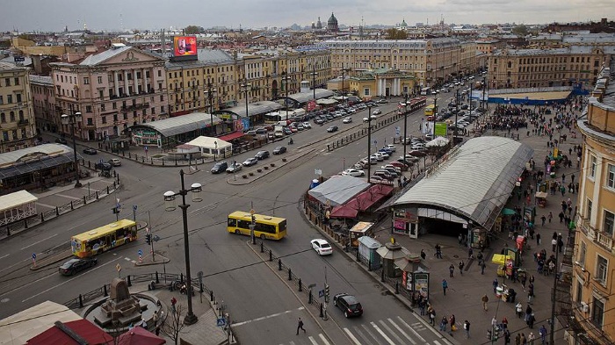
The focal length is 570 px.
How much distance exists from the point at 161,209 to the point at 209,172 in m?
14.3

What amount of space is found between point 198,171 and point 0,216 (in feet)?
74.5

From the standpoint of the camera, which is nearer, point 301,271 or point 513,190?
point 301,271

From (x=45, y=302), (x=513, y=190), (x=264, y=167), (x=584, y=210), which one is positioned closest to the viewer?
(x=584, y=210)

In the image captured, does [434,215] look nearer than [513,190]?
Yes

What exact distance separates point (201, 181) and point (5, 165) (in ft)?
64.7

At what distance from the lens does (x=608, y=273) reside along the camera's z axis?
23.7m

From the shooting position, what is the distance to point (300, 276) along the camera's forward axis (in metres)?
37.9

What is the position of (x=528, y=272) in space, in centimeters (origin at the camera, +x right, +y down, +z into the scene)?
(1501, 680, 3841)

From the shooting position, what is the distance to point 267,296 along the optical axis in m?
34.9

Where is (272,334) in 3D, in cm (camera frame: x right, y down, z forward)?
(-187, 878, 3055)

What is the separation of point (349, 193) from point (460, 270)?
1526cm

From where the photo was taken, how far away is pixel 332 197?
5041cm

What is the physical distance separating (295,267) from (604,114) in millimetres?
22446

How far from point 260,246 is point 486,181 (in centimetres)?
2013

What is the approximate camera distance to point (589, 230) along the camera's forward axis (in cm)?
2503

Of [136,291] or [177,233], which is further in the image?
[177,233]

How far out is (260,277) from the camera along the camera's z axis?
37594mm

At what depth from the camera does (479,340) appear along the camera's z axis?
3002 centimetres

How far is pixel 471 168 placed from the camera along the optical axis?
1993 inches

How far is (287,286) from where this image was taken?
3622 centimetres

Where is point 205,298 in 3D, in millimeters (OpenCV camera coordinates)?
(-6229, 7699, 34406)

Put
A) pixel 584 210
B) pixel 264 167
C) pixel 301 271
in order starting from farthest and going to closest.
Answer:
pixel 264 167
pixel 301 271
pixel 584 210
